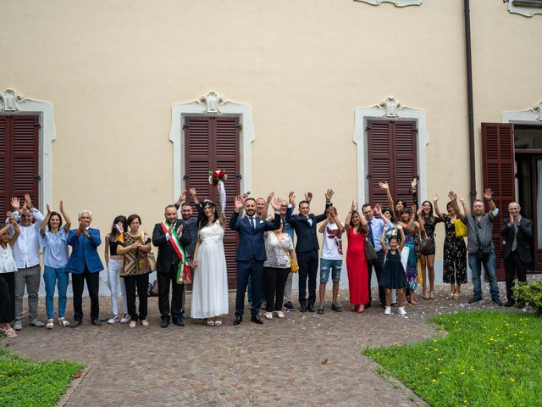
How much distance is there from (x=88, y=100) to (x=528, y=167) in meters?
8.88

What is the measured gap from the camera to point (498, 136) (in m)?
11.0

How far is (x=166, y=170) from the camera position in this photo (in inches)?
389

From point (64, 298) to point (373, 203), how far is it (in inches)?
223

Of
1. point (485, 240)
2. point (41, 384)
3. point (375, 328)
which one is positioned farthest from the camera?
point (485, 240)

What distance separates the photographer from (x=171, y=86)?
32.8 ft

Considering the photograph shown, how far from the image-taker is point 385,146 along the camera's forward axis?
10664mm

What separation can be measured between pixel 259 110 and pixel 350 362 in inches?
224

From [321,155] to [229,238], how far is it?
227 centimetres

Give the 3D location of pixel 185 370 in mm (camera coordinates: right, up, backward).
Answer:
(-840, -1626, -5457)

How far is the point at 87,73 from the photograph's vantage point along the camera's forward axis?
9836 mm

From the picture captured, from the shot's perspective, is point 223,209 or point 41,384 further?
point 223,209

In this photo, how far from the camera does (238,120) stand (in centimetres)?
1017

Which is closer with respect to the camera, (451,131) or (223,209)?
(223,209)

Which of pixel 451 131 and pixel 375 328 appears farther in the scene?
pixel 451 131

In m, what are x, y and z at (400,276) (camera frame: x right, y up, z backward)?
(1.90, -1.07, -8.16)

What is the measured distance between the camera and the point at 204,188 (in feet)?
32.9

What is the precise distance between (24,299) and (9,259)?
2.56 m

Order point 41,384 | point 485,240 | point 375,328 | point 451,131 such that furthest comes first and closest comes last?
point 451,131 → point 485,240 → point 375,328 → point 41,384

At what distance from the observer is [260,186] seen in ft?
33.3

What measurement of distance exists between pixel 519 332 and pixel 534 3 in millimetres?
7681

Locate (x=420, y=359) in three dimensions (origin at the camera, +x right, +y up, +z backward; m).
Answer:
(1.50, -1.57, -5.62)

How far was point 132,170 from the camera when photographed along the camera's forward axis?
9.81 meters
